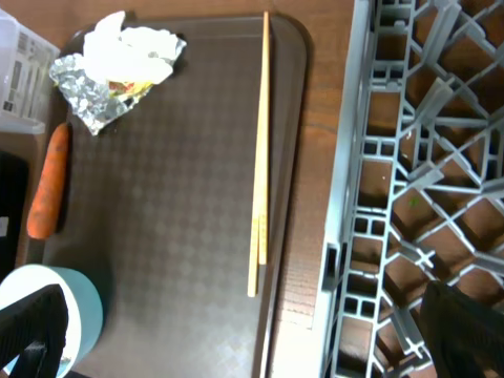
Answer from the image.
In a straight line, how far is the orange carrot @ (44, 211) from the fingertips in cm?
36 centimetres

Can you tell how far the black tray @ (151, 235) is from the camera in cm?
36 centimetres

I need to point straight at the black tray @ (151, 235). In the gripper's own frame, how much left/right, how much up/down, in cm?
10 centimetres left / 13 centimetres down

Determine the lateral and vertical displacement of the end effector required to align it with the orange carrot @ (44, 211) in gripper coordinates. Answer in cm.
23 centimetres left / 11 centimetres down

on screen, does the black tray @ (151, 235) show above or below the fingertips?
above

